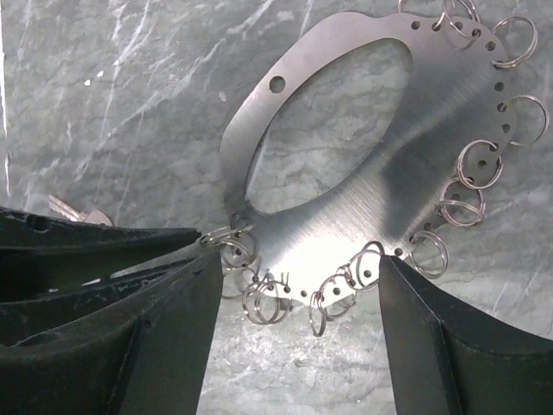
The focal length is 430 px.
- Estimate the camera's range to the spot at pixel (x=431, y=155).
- ~7.9 inches
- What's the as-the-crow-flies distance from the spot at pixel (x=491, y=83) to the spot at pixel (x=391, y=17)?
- ~2.3 inches
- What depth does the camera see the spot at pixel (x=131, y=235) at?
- ~8.0 inches
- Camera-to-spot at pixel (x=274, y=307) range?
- ~9.3 inches
